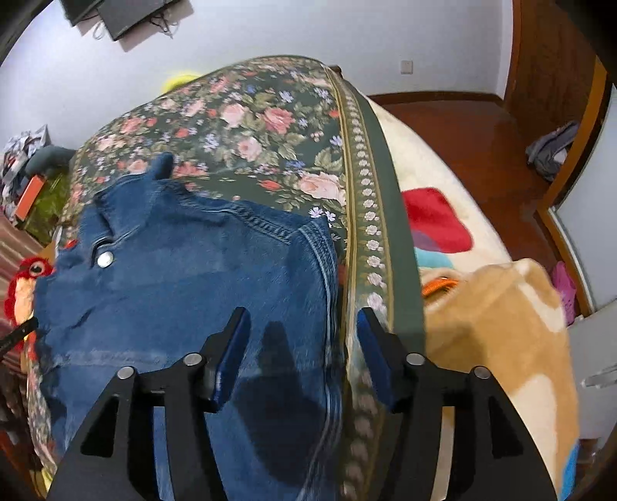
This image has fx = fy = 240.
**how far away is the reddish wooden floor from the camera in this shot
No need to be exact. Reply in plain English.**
In camera coordinates, the reddish wooden floor has a depth of 1039 mm.

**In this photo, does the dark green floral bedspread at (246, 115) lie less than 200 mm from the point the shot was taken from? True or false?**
False.

